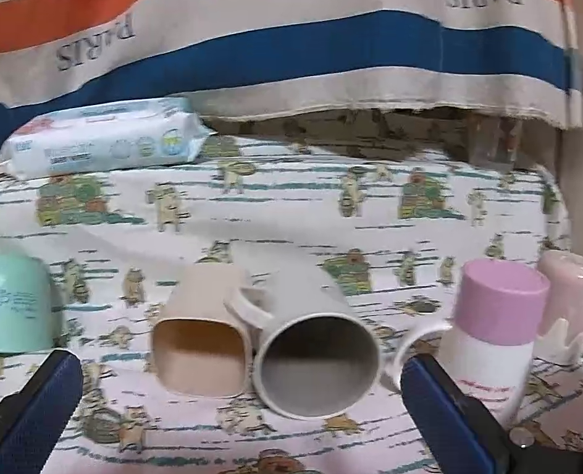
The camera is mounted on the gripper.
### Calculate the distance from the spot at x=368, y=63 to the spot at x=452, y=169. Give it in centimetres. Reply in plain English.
As the crow flies, the spot at x=368, y=63 to the spot at x=452, y=169 is 18.0 centimetres.

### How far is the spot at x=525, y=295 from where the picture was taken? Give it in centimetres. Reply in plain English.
Along the camera's viewing axis, the spot at x=525, y=295 is 19.4 centimetres out.

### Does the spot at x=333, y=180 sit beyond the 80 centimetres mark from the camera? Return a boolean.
False

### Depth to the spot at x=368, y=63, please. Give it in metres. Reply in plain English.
The camera is separated from the spot at x=368, y=63 by 0.378 metres.

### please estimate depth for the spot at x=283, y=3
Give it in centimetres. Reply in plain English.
From the lens, the spot at x=283, y=3 is about 37.1 centimetres away.

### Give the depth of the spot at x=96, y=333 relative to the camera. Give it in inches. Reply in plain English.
From where the picture was taken, the spot at x=96, y=333 is about 12.6 inches away.

